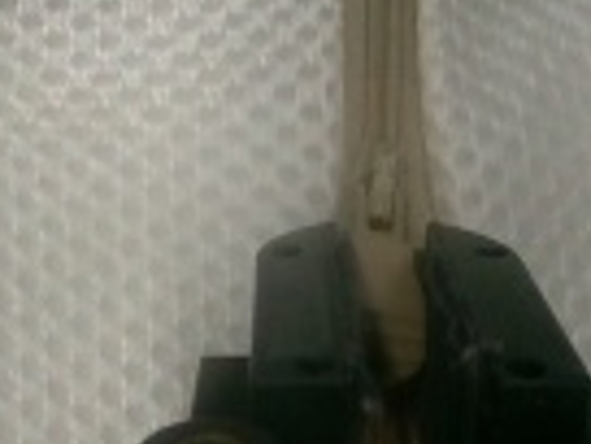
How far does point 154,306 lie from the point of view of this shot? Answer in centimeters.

11.7

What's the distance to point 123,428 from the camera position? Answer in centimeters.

11.4

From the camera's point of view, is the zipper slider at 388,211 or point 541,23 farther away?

point 541,23

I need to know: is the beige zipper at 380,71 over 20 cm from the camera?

No.

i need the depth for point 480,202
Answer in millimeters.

121

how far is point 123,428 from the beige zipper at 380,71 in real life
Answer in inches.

2.1

